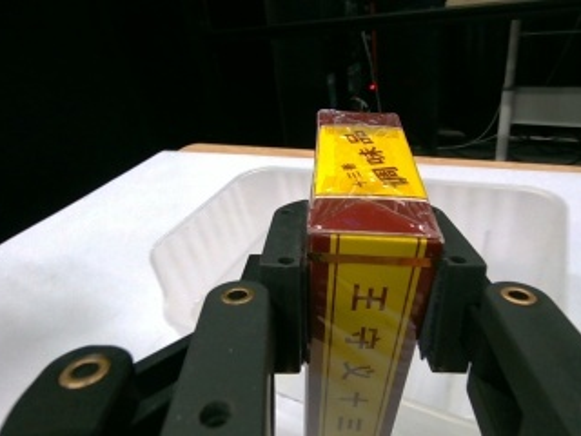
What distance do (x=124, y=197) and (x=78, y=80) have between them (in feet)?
2.686

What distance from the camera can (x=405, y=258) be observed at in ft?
0.254

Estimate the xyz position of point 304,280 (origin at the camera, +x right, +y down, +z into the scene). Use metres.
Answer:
(0.003, 0.013, 0.082)

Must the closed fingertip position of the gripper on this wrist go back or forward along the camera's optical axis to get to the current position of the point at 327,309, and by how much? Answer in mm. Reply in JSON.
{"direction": "back", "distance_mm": 26}

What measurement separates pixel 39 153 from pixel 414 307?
128.6 centimetres

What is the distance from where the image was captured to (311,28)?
4.218 feet

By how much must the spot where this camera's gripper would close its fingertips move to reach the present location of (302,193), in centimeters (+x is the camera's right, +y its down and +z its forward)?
(-0.7, -2.6, 20.9)

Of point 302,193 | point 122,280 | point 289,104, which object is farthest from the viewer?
point 289,104

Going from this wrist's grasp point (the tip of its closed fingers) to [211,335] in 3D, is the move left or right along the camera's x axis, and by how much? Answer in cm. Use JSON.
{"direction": "left", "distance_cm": 3.0}

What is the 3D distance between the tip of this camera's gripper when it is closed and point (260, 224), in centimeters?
23.7

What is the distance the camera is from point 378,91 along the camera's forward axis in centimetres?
197.0

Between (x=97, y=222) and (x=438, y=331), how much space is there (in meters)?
0.516

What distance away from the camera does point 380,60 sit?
1888 mm

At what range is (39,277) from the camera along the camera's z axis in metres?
0.434

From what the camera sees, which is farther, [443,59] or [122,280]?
[443,59]

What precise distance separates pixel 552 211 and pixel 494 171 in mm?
237

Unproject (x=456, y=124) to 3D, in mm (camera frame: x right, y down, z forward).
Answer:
(779, -438, 1787)

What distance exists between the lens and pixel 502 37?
4.980 feet

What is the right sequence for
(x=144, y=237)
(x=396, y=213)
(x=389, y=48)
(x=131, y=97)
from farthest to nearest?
1. (x=389, y=48)
2. (x=131, y=97)
3. (x=144, y=237)
4. (x=396, y=213)

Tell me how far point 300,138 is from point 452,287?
5.175ft

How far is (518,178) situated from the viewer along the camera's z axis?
408 mm

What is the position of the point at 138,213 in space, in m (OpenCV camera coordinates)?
(-0.191, -0.006, 0.517)

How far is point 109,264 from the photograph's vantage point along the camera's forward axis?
42.8 centimetres

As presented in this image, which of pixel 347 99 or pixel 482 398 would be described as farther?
pixel 347 99

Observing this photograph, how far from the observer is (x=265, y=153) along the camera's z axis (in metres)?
0.623

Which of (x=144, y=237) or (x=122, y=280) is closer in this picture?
(x=122, y=280)

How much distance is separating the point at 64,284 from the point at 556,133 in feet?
5.926
